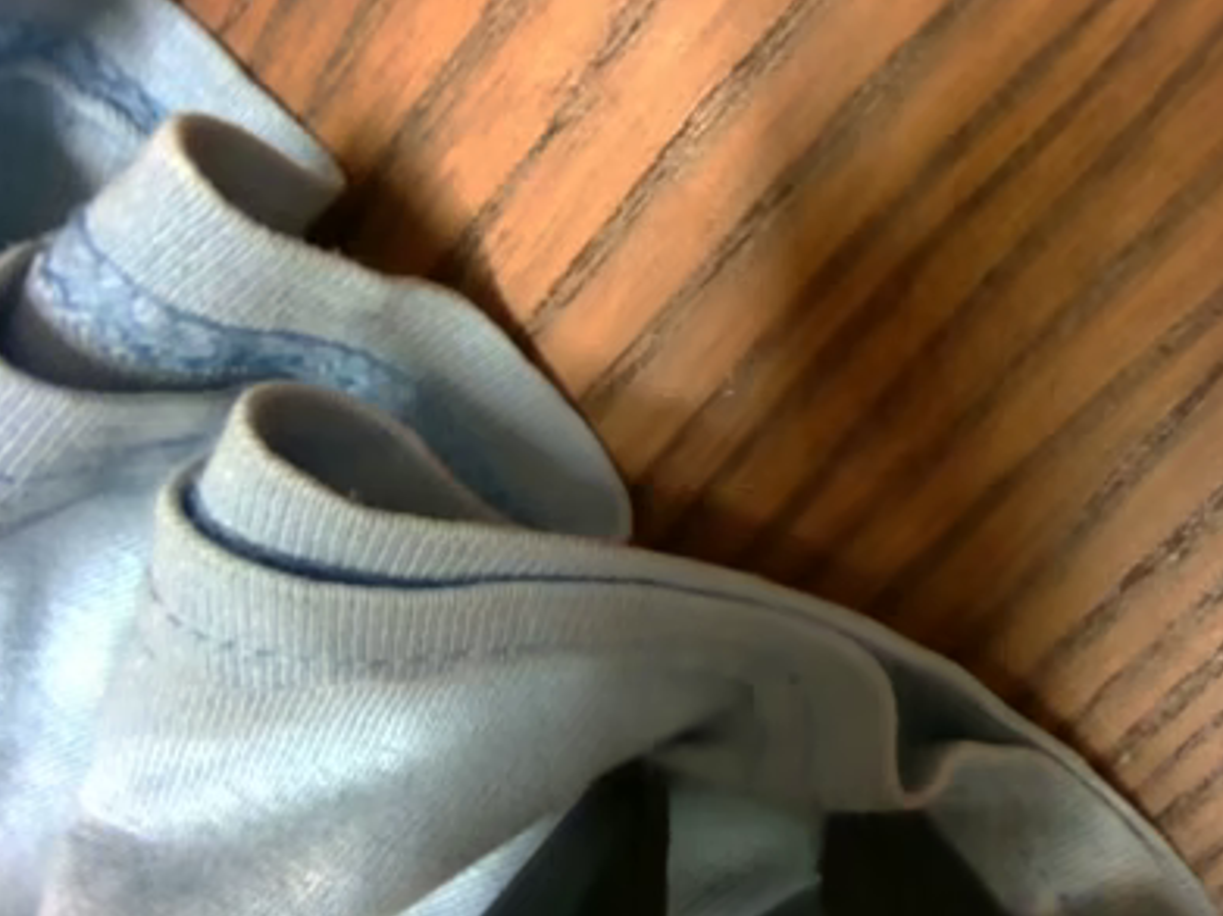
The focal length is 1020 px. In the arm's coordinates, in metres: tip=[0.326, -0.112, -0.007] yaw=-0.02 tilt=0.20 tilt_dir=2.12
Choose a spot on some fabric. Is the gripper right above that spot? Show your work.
Fabric: pixel (223, 636)
Going straight down, the gripper lands at: (742, 815)
Offset right in the picture ≈ -0.038 m
Offset up in the picture ≈ 0.023 m
Picture right, in the arm's axes = (cos(yaw), sin(yaw)) = (cos(-0.02), sin(-0.02)) = (1.000, -0.020)
Picture up, in the arm's axes = (-sin(yaw), cos(yaw)) = (0.020, 1.000)
Move = offset right · picture right + offset up · picture up = -0.038 · (1.000, -0.020) + 0.023 · (0.020, 1.000) = (-0.038, 0.024) m
Goal = tip + move = (0.326, -0.112) + (-0.038, 0.024) = (0.288, -0.088) m
Distance to move = √((-0.038)² + 0.024²) = 0.045 m
Lined up (within 0.02 m)? 0.045 ≥ 0.02, so no
